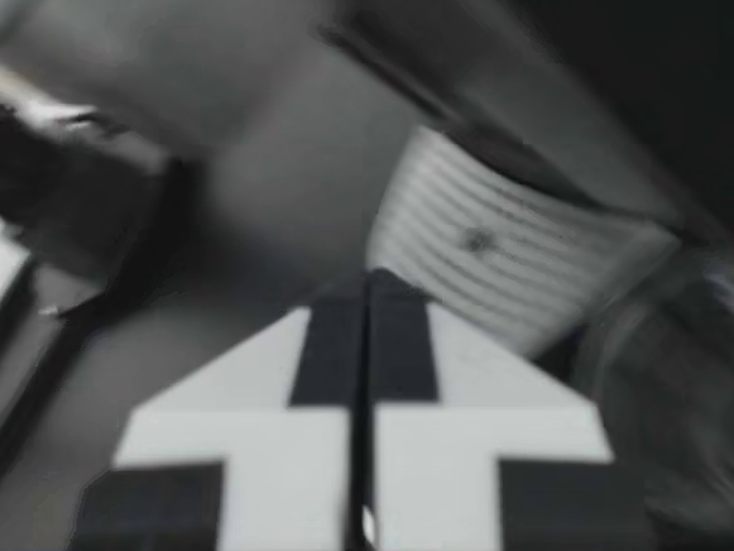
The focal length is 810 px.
point (72, 453) depth estimate ... 658 millimetres
point (198, 168) distance to camera ... 721 millimetres
est. distance point (300, 32) to point (451, 153) ... 312 millimetres
nearer the camera, point (618, 157) or point (300, 32) ... point (618, 157)
depth of point (243, 312) ... 573 millimetres
distance from camera to point (222, 177) ... 684 millimetres
depth of point (451, 153) ... 444 millimetres
Distance (point (243, 312), point (198, 168)) ... 202 millimetres
